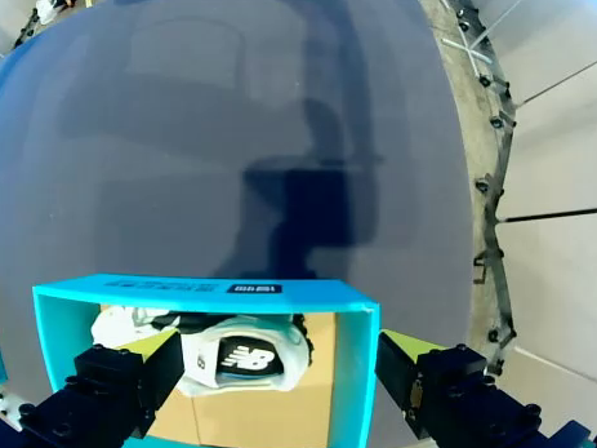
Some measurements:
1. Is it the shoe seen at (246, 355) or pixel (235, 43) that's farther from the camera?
Pixel (235, 43)
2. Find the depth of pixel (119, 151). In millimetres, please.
348 mm
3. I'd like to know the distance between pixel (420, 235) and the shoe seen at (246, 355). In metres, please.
0.290 m
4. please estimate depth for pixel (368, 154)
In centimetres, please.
37.8 cm
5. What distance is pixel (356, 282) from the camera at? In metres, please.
0.363 m
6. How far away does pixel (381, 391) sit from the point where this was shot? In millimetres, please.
352 mm
